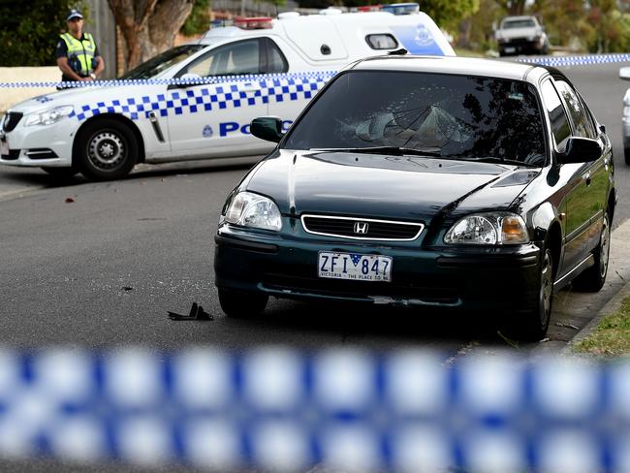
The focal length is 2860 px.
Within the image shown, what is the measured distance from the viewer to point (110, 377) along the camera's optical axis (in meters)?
12.7

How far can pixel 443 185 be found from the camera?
48.5 feet

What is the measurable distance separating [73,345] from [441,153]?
2785 mm

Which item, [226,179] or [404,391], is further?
[226,179]

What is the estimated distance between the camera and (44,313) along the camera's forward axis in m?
16.1

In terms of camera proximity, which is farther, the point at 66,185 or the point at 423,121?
the point at 66,185

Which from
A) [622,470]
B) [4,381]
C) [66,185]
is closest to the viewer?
[622,470]

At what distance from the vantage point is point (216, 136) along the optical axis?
104ft

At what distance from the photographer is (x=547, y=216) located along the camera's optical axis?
1491 centimetres

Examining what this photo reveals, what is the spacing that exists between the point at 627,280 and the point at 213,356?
592 cm

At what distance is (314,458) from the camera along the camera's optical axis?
10.4 meters

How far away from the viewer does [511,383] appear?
13031 mm

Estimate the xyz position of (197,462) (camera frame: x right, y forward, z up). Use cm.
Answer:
(-42, 1029, -81)

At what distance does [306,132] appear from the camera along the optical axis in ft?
55.3

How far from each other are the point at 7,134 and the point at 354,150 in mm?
14845

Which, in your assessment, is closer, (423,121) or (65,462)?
(65,462)

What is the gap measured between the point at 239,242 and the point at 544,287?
159 cm

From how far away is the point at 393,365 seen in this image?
13594mm

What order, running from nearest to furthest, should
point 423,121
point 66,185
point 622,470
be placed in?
point 622,470, point 423,121, point 66,185

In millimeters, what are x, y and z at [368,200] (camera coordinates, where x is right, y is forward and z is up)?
(272, 14445, 184)

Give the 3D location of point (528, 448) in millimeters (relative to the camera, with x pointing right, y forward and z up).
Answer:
(796, 10648, -789)

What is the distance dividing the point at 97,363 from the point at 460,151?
11.0 feet

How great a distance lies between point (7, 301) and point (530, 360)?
4137 mm
